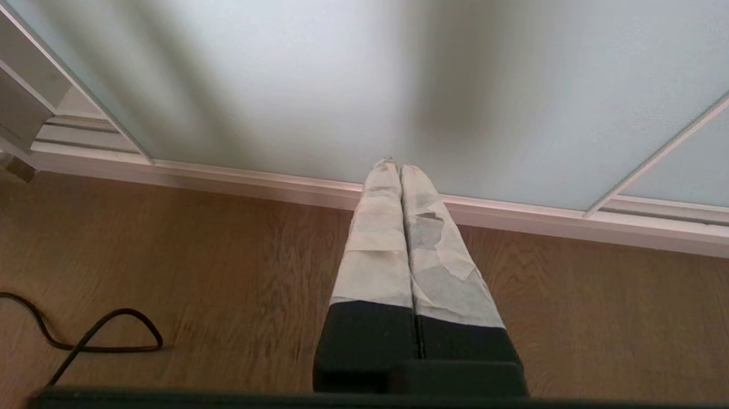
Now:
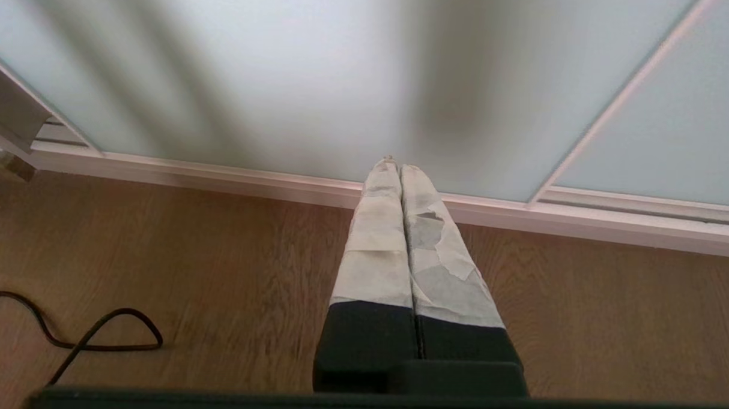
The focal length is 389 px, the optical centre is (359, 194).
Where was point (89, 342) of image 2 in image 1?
[88, 343]
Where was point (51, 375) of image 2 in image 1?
[51, 376]
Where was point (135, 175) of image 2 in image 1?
[135, 176]
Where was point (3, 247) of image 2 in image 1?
[3, 248]
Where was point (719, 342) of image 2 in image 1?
[720, 344]
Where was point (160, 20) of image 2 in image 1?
[160, 21]
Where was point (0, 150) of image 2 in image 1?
[0, 152]
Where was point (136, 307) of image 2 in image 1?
[136, 308]
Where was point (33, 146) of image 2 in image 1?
[33, 147]
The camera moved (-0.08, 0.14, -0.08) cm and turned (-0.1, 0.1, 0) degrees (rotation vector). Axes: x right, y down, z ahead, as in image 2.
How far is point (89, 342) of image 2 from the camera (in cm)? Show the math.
Same point in image 1: (88, 343)
Lens distortion: small
With the camera's turn undone = (88, 343) rotated by (0.1, -0.1, 0) degrees = (87, 342)
Parallax in x = 87 − 89 = -2 px, too small to triangulate
Depth by eye ≈ 66.4 cm
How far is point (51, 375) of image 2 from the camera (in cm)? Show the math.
Same point in image 1: (51, 376)
Lens distortion: small
With the camera's turn undone = (51, 376) rotated by (0.1, -0.1, 0) degrees = (50, 375)
Parallax in x = 50 − 51 = -1 px, too small to triangulate
Depth by eye ≈ 64.0 cm
